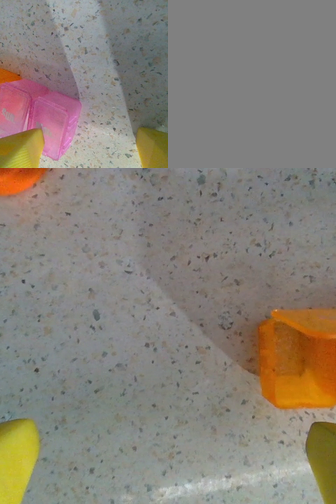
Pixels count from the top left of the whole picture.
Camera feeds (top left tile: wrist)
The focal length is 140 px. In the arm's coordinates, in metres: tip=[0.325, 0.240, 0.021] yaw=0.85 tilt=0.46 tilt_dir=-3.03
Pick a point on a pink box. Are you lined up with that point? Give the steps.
Pink box: at (39, 117)
Going straight down, the gripper lands at: (95, 127)
Gap right in the image ≈ -0.030 m
Gap up in the image ≈ 0.013 m
Image right, in the arm's axes = (cos(yaw), sin(yaw)) = (cos(0.85), sin(0.85)) = (0.660, 0.751)
Image up, in the arm's axes = (-sin(yaw), cos(yaw)) = (-0.751, 0.660)
Move = gap right · image right + gap up · image up = -0.030 · (0.660, 0.751) + 0.013 · (-0.751, 0.660) = (-0.030, -0.014) m
New position = tip + move = (0.325, 0.240) + (-0.030, -0.014) = (0.295, 0.226) m
Length of the move = √((-0.030)² + (-0.014)²) = 0.033 m
Lined up (within 0.02 m)? 0.033 ≥ 0.02, so no
